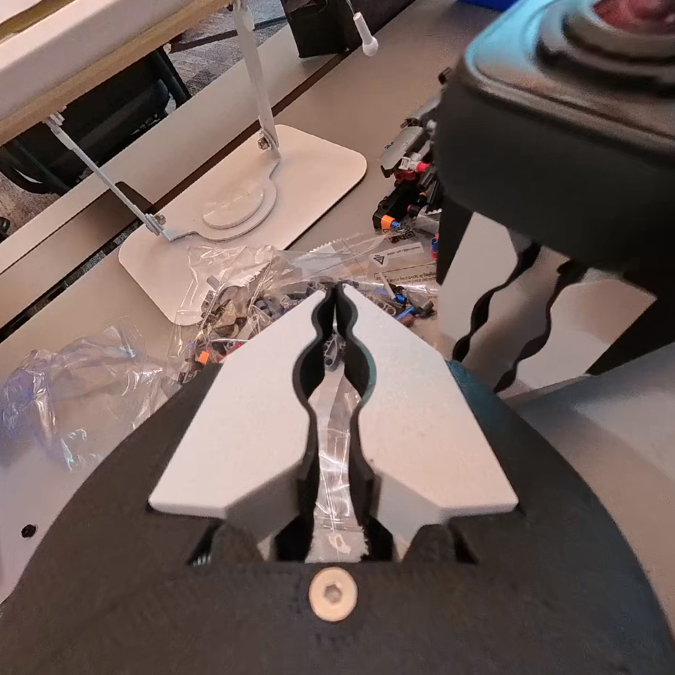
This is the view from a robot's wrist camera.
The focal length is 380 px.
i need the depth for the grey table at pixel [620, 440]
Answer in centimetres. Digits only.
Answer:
18.9
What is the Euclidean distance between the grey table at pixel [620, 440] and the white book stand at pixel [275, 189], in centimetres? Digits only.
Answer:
31.9
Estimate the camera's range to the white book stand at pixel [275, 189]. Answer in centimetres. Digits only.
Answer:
35.4
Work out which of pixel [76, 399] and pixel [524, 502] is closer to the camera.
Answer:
pixel [524, 502]
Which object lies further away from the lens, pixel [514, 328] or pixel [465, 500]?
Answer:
pixel [514, 328]
